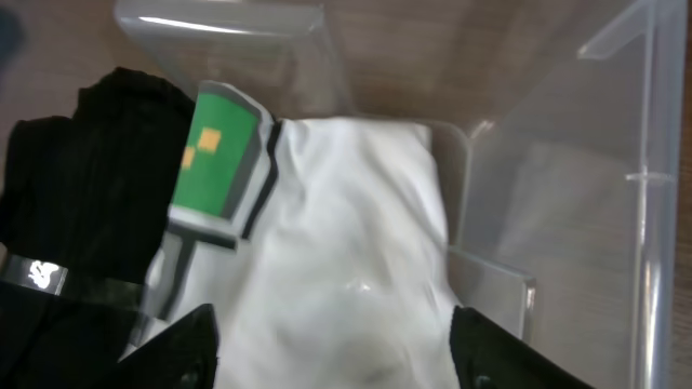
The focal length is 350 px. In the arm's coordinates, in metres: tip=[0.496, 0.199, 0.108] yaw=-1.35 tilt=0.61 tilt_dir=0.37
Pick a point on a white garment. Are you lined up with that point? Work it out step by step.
White garment: pixel (328, 292)
Going straight down, the gripper lands at: (357, 296)
Gap right in the picture: about -0.013 m
Gap up in the picture: about 0.002 m
Picture right, in the arm's axes = (cos(yaw), sin(yaw)) = (cos(-1.35), sin(-1.35)) = (0.219, -0.976)
Picture up, in the arm's axes = (-sin(yaw), cos(yaw)) = (0.976, 0.219)
Move = gap right * picture right + gap up * picture up = -0.013 * (0.219, -0.976) + 0.002 * (0.976, 0.219) = (-0.001, 0.013) m
Target = tip + move = (0.496, 0.199) + (-0.001, 0.013) = (0.495, 0.212) m
Length of the move = sqrt((-0.001)^2 + 0.013^2) = 0.013 m
Lined up (within 0.02 m)? 0.013 < 0.02, so yes
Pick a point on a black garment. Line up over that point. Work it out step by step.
Black garment: pixel (92, 166)
Going straight down, the gripper lands at: (357, 296)
Gap right in the picture: about -0.127 m
Gap up in the picture: about 0.059 m
Picture right, in the arm's axes = (cos(yaw), sin(yaw)) = (cos(-1.35), sin(-1.35)) = (0.219, -0.976)
Picture up, in the arm's axes = (-sin(yaw), cos(yaw)) = (0.976, 0.219)
Move = gap right * picture right + gap up * picture up = -0.127 * (0.219, -0.976) + 0.059 * (0.976, 0.219) = (0.030, 0.137) m
Target = tip + move = (0.496, 0.199) + (0.030, 0.137) = (0.526, 0.336) m
Length of the move = sqrt(0.030^2 + 0.137^2) = 0.140 m
Lined up already (within 0.02 m)? 0.140 >= 0.02, so no
